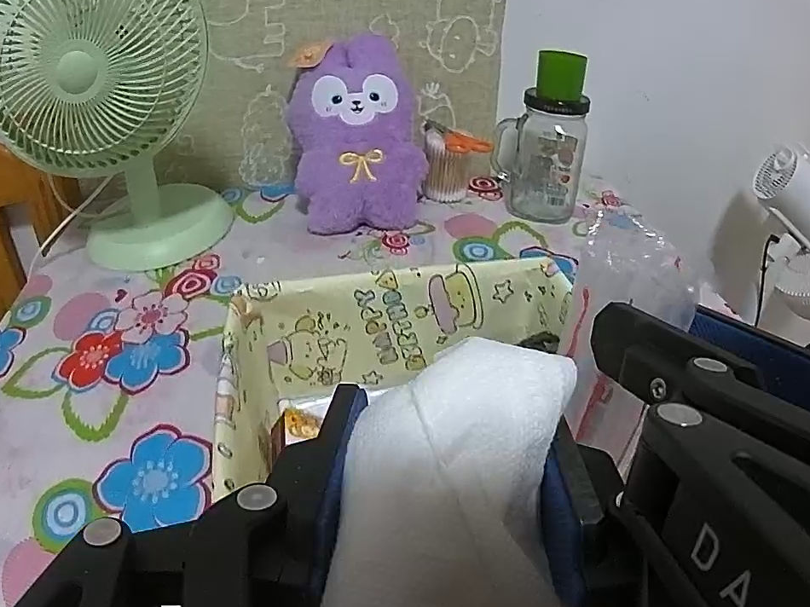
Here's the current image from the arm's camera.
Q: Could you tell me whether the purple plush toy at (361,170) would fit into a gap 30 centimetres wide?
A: yes
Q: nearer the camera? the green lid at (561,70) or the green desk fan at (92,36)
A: green desk fan
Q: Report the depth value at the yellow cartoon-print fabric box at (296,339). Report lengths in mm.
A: 299
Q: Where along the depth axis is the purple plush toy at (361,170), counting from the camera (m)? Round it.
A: 0.51
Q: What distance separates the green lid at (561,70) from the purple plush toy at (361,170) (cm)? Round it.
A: 23
